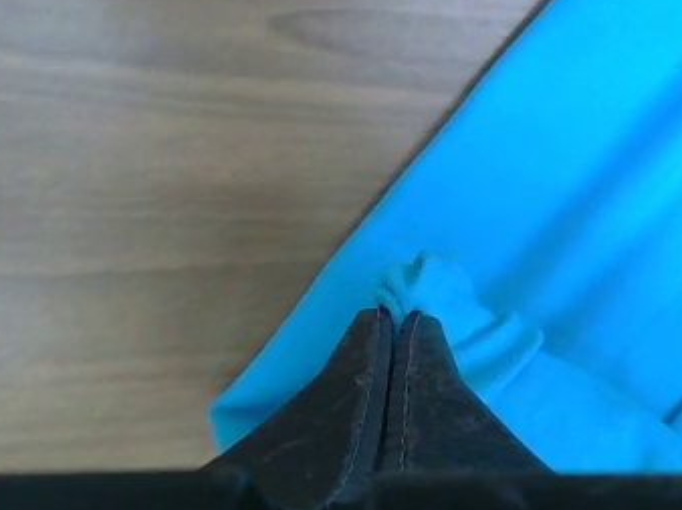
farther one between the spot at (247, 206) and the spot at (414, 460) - The spot at (247, 206).
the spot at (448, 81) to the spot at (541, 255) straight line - 60 mm.
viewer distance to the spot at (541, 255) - 238 mm.
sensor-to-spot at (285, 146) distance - 219 mm.
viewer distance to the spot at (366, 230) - 228 mm.
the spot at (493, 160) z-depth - 227 mm.
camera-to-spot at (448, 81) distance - 222 mm.
